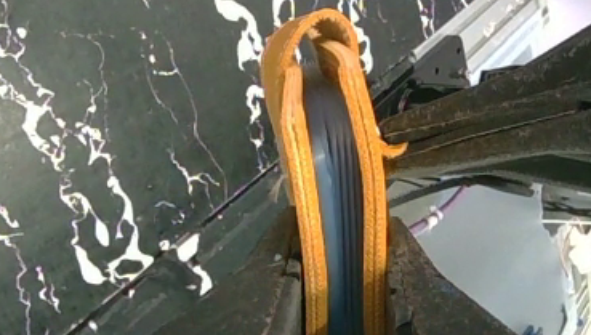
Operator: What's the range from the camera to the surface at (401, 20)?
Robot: 554 mm.
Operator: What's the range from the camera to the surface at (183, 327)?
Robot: 78 mm.
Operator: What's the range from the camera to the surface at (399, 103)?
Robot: 548 mm.
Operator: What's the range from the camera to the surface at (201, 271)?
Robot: 435 mm.
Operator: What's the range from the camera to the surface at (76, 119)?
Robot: 355 mm.
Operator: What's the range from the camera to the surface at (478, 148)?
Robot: 145 mm.
